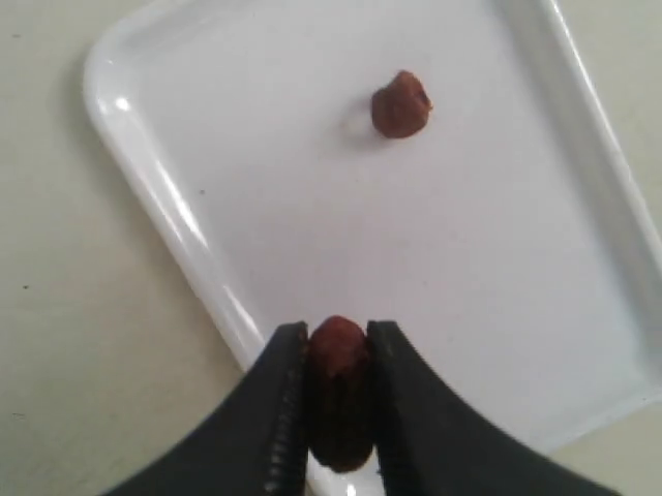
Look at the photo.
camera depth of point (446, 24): 22 cm
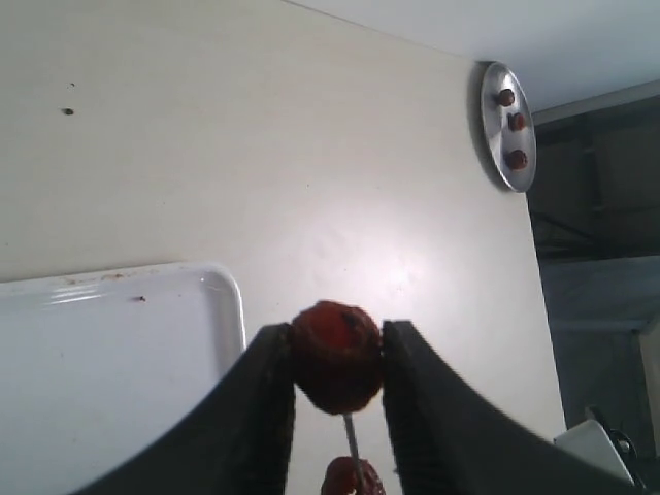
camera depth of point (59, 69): 29 cm
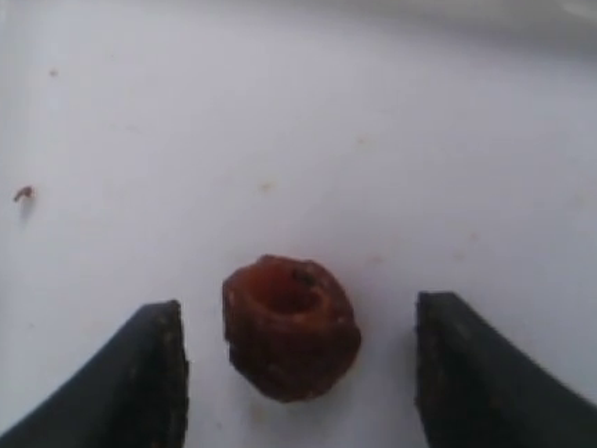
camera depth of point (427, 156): 12 cm
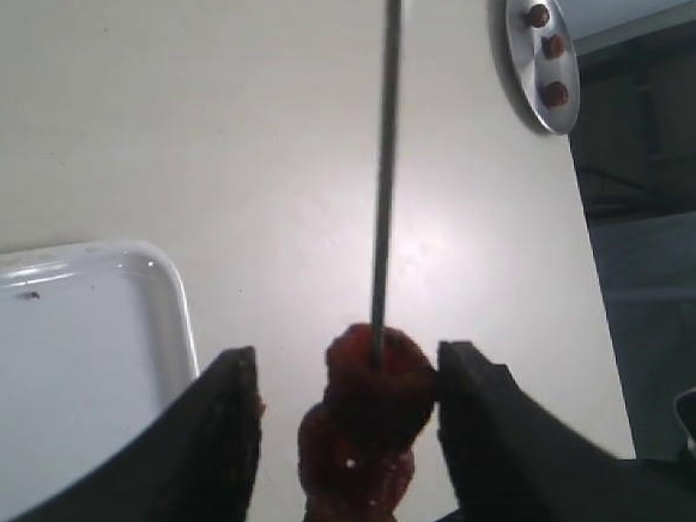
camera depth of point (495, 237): 60 cm
